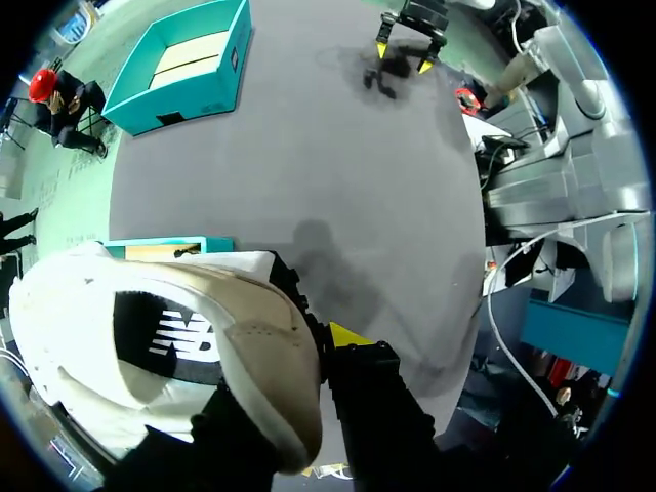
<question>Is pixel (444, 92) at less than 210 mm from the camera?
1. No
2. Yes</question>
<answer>1</answer>
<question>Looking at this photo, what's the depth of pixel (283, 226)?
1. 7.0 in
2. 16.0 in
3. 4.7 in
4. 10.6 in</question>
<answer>2</answer>
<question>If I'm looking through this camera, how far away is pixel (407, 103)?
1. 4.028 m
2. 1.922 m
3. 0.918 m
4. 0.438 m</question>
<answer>4</answer>
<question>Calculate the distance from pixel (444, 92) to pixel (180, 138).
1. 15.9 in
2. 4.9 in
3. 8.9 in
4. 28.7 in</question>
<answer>4</answer>
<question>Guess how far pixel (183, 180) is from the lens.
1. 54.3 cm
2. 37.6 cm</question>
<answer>2</answer>
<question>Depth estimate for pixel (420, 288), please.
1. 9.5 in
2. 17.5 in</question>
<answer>2</answer>
